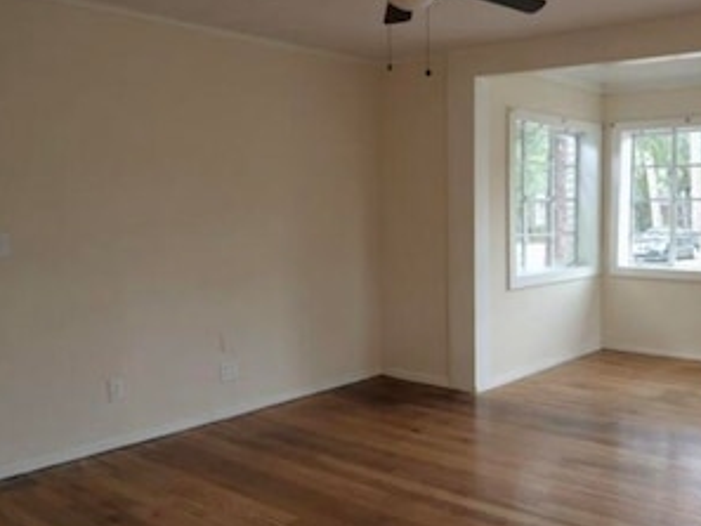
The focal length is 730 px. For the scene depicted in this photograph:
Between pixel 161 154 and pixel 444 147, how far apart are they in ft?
6.38

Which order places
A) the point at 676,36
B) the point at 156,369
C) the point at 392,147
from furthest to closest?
the point at 392,147 → the point at 156,369 → the point at 676,36

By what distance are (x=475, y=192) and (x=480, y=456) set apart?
199 centimetres

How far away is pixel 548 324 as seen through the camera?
6001mm

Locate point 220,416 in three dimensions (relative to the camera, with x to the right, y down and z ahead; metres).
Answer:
(-0.81, 1.01, 5.07)

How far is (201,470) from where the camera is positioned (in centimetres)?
416

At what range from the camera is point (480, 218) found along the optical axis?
5.24m

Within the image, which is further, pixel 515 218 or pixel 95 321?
pixel 515 218

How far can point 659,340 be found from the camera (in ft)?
20.3

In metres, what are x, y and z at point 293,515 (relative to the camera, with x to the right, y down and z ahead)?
(-0.24, 1.16, 3.47)

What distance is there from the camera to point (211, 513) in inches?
141

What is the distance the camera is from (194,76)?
4829 millimetres

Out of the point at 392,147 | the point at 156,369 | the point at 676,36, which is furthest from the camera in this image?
the point at 392,147

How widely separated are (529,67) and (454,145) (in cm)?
83

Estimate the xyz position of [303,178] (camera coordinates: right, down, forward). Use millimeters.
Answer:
(-300, -609, 5419)

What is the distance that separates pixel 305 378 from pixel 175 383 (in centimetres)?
101

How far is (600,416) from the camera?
4.60 meters

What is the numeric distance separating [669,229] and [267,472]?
412 centimetres

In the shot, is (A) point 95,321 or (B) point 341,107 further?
(B) point 341,107

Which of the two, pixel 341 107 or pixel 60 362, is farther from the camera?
pixel 341 107

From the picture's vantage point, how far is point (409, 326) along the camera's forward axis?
581cm

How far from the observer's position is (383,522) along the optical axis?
3309mm

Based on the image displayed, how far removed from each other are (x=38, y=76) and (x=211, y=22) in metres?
1.03
